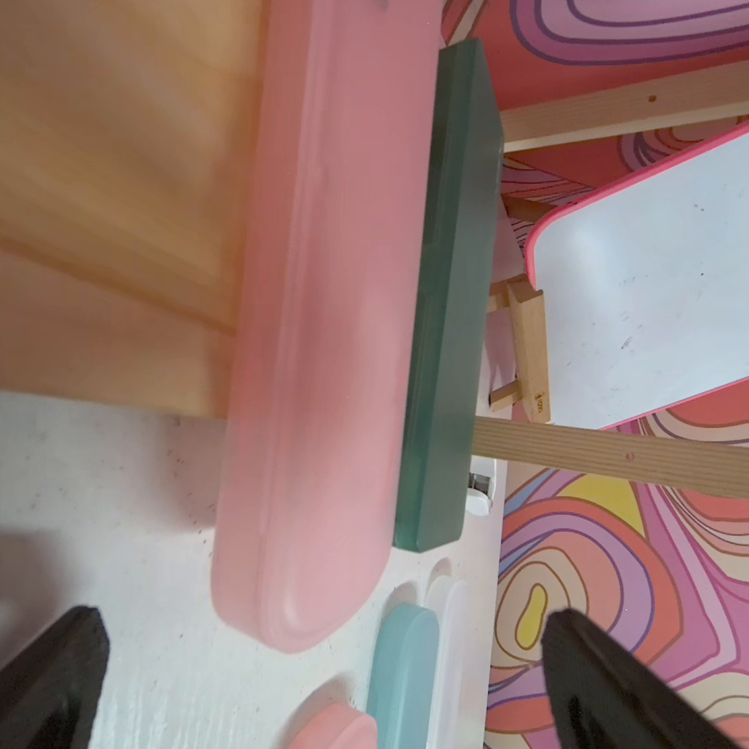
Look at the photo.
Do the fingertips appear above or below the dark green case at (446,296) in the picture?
below
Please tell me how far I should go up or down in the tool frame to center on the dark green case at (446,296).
up 35 mm
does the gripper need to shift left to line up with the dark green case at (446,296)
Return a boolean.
false
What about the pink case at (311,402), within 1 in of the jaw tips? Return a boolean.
false
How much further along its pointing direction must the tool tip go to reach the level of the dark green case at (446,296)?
109 mm
